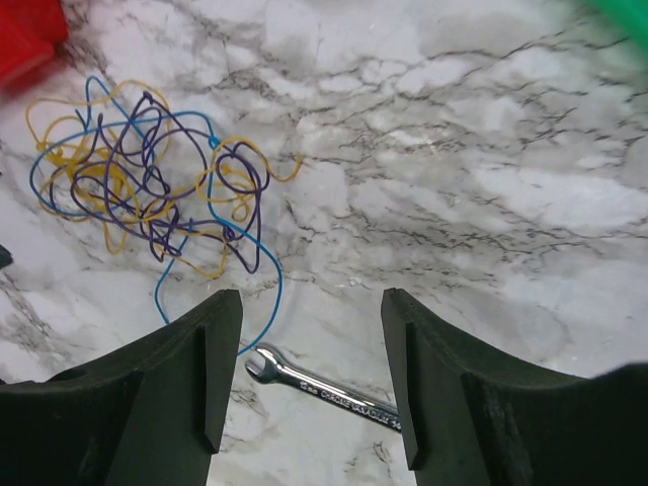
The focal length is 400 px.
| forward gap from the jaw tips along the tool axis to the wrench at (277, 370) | 0.8 inches |
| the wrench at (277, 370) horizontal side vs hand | left |
